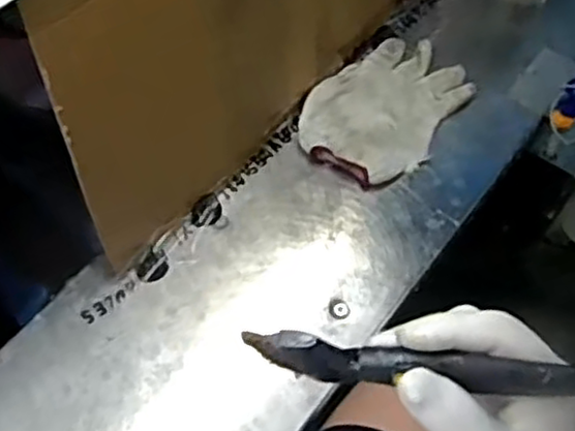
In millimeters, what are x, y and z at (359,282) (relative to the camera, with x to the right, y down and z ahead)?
(63, 60, 659)

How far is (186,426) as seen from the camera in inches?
22.96

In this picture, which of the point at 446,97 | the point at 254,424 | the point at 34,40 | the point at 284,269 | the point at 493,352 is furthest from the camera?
the point at 446,97

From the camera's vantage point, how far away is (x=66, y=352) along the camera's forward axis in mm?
613

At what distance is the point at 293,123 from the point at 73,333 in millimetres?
296

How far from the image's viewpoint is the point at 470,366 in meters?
0.306

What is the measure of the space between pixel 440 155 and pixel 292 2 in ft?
0.717

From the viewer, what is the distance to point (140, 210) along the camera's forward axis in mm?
626

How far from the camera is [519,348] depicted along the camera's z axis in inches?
12.32

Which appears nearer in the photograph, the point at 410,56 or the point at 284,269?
the point at 284,269

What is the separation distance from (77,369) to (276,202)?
0.777ft

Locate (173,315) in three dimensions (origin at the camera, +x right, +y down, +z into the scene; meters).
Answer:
(-0.099, 0.087, 0.637)

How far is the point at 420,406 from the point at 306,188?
1.391 feet

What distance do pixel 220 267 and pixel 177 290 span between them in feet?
0.147

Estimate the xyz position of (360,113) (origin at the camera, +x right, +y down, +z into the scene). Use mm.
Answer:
(72, -102, 746)

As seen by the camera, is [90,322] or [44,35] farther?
[90,322]

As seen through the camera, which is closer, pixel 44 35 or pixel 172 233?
pixel 44 35

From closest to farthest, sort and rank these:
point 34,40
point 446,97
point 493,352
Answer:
1. point 493,352
2. point 34,40
3. point 446,97

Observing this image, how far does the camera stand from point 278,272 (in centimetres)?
66.4

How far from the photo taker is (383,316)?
25.18 inches

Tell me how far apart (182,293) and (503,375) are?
389 millimetres

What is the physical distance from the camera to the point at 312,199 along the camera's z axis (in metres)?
0.707

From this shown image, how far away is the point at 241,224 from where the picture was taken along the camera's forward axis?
2.259 feet
